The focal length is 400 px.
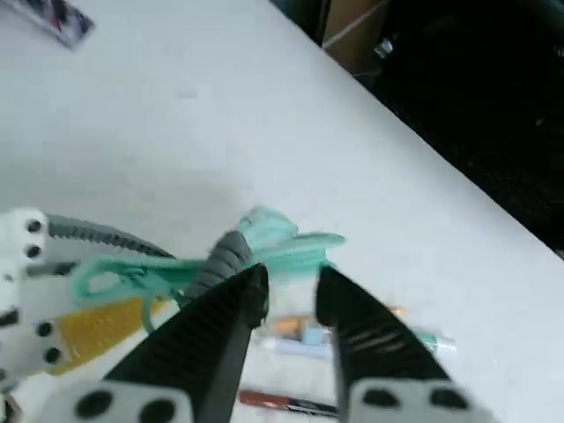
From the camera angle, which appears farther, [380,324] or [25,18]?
[25,18]

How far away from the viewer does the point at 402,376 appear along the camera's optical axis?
0.084m

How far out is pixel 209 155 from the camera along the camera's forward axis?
1.434 feet

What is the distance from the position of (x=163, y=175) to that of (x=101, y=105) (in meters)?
0.106

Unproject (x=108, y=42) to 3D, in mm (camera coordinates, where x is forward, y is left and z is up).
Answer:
(463, 212, 196)

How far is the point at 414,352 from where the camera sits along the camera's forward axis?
3.66 inches

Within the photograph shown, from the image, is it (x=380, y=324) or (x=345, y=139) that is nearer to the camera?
(x=380, y=324)

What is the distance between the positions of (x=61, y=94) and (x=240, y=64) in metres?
0.205

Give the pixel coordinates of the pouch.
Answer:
(287, 239)

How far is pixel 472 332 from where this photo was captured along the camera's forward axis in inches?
16.76

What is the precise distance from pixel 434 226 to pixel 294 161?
0.183 m

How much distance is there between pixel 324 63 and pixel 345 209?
0.711 ft

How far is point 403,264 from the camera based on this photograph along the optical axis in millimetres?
440

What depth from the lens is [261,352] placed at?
1.212 feet

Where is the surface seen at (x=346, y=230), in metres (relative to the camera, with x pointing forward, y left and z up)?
(0.440, -0.061, -0.021)

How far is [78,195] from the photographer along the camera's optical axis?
382 millimetres

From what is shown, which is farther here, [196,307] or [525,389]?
[525,389]

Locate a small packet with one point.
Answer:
(52, 13)

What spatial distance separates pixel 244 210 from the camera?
0.419 m
